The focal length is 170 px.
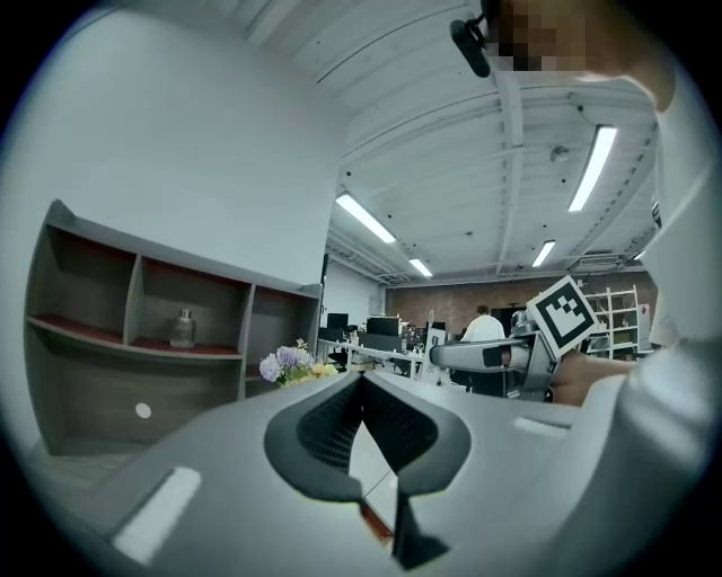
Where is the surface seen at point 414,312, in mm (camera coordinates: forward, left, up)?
(5099, -1721, -767)

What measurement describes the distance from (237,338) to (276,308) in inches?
7.88

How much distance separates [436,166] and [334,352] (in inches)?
150.40

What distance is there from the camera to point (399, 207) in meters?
2.346

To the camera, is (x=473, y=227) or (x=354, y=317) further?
(x=354, y=317)

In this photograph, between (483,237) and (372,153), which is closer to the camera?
(372,153)

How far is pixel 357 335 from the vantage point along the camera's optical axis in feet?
10.037

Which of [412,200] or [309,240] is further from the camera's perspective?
[412,200]

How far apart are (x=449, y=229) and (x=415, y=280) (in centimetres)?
263.7

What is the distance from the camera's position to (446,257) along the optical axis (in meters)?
3.823

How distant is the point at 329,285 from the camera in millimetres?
4181

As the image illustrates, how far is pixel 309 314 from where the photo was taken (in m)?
0.633

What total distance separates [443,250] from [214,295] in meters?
3.950

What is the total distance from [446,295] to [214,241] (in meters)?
5.277

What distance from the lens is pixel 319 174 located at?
2.671ft

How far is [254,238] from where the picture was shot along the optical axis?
55.1 cm

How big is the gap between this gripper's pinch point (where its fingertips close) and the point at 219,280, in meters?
0.509

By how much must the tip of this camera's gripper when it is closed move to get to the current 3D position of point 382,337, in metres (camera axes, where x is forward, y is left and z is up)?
(2.506, -0.371, -0.731)

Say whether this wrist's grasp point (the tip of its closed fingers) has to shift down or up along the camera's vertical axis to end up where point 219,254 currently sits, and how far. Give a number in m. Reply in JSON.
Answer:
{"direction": "up", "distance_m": 0.163}

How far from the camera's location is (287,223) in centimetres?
66.2

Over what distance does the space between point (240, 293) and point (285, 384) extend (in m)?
0.324

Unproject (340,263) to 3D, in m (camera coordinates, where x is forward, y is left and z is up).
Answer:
(4.462, 0.500, 0.663)

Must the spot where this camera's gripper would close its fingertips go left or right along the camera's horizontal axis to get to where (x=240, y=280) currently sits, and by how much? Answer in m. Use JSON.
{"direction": "left", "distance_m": 0.327}

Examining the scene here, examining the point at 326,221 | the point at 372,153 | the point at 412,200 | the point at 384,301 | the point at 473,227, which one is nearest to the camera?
the point at 326,221

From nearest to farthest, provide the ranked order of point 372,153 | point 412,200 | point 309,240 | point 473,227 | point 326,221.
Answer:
point 309,240, point 326,221, point 372,153, point 412,200, point 473,227

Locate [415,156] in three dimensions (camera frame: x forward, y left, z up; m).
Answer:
(1.463, -0.590, 1.379)

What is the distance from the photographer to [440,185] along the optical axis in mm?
1795
